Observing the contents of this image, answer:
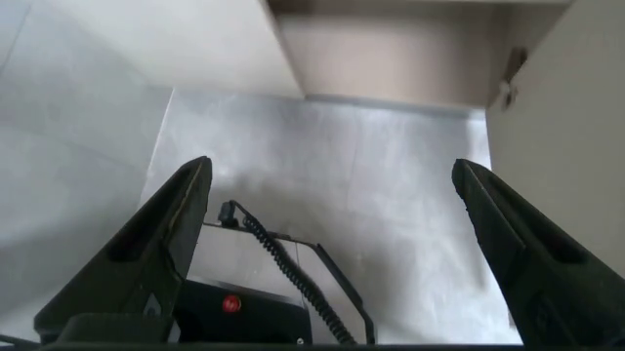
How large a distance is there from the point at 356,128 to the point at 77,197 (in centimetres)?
66.7

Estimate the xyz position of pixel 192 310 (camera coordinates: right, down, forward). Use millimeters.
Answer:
(-199, 229, 537)

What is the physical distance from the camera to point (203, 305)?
1.752 ft

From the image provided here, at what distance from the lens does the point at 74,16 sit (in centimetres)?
56.1

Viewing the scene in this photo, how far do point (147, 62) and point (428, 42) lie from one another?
0.582 m

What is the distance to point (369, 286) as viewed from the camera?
0.705 m

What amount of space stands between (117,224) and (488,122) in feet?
2.968

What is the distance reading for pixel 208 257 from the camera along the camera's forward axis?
0.545 meters

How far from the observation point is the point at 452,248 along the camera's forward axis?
26.95 inches

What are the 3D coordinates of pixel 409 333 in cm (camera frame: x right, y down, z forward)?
(20.8, 33.4, 66.6)

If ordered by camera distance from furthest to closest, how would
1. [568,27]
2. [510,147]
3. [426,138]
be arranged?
[426,138]
[510,147]
[568,27]

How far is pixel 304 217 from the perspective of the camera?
0.770 m

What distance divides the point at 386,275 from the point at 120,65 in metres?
0.761

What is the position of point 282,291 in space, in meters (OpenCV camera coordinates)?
(-0.044, 0.185, 0.507)

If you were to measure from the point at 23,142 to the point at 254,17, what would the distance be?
0.509 m

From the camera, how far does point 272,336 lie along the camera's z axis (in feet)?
1.643

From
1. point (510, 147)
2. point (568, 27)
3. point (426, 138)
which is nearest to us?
point (568, 27)

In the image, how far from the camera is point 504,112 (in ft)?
1.789

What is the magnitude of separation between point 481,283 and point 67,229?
90.5cm

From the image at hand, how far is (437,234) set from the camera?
69.8 centimetres

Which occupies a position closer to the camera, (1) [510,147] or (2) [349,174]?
(1) [510,147]

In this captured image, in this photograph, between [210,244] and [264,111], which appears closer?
[210,244]

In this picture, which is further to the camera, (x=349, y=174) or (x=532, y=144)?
(x=349, y=174)
